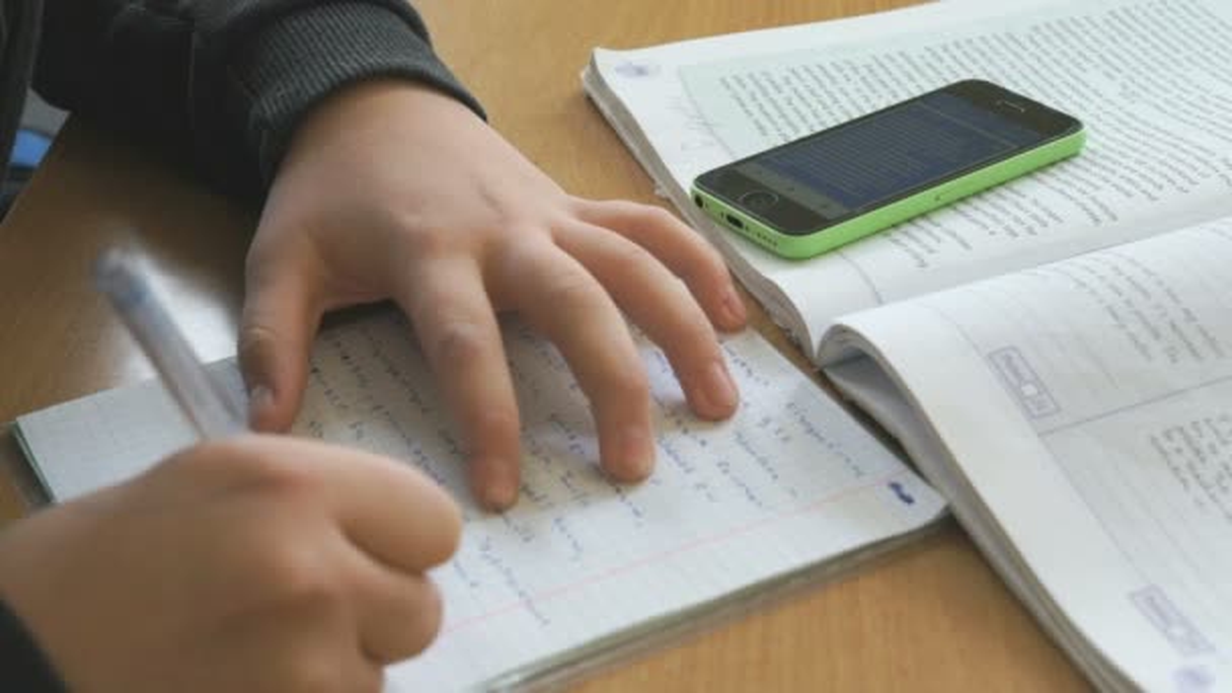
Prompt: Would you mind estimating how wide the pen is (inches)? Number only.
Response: 0.4

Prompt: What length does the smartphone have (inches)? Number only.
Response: 4.8

